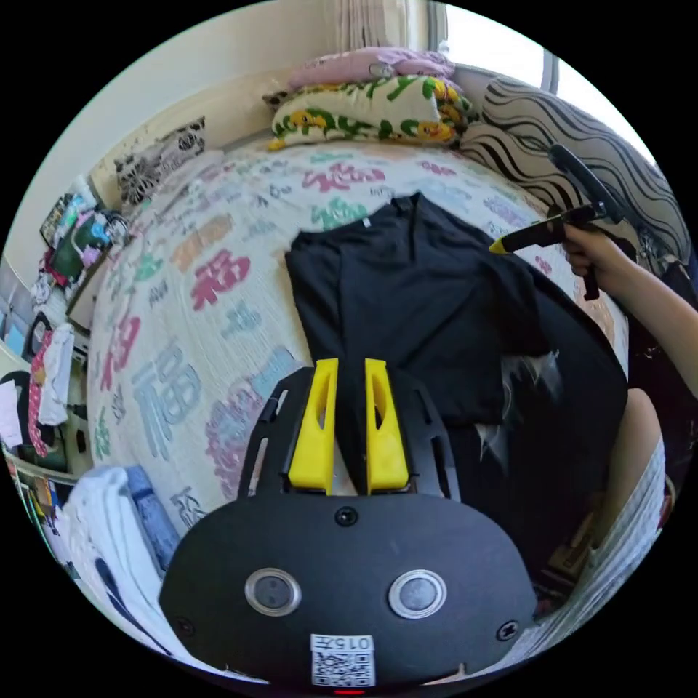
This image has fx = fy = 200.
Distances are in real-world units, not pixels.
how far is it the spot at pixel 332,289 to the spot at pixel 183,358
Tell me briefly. It comes to 23 cm.
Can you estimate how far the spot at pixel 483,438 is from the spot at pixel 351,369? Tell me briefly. I'd say 16 cm.
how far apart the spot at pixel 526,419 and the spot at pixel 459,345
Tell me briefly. About 11 cm.
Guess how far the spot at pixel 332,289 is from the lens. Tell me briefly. Roughly 24 cm.
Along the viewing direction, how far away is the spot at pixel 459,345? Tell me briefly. It's 20 cm away.
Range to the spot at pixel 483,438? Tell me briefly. About 17 cm.
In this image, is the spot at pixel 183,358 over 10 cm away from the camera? Yes
